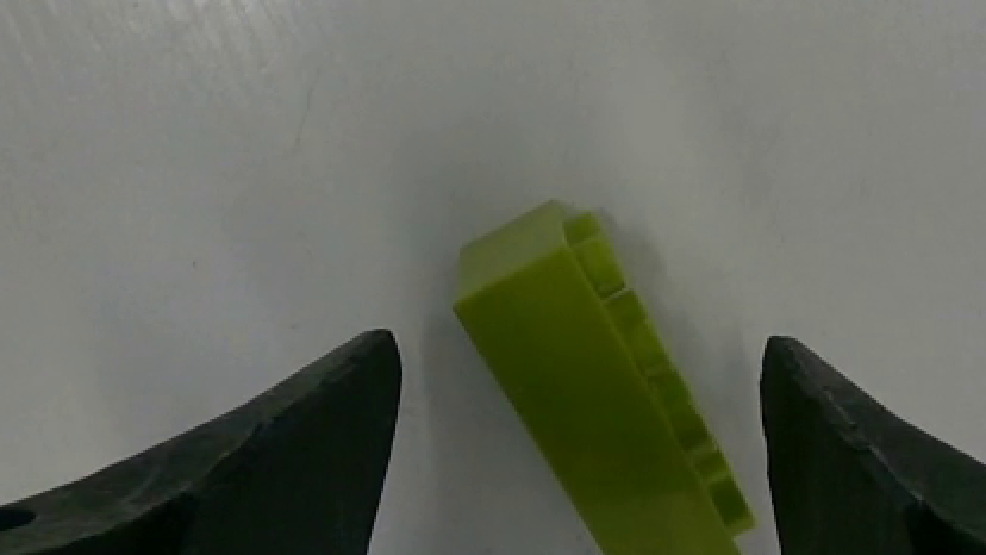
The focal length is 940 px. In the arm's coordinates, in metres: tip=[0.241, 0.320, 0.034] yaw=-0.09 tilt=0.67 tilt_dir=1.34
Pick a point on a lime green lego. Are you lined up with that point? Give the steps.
Lime green lego: pixel (568, 339)
Going straight down, the gripper lands at: (576, 353)
Error right in the picture ≈ -0.003 m
Error up in the picture ≈ 0.006 m
Picture right, in the arm's axes = (cos(yaw), sin(yaw)) = (cos(-0.09), sin(-0.09)) = (0.996, -0.090)
Picture up, in the arm's axes = (-sin(yaw), cos(yaw)) = (0.090, 0.996)
Move = error right · picture right + error up · picture up = -0.003 · (0.996, -0.090) + 0.006 · (0.090, 0.996) = (-0.002, 0.006) m
Goal = tip + move = (0.241, 0.320) + (-0.002, 0.006) = (0.239, 0.326) m
Distance to move = √((-0.002)² + 0.006²) = 0.006 m
Lined up (within 0.02 m)? 0.006 < 0.02, so yes
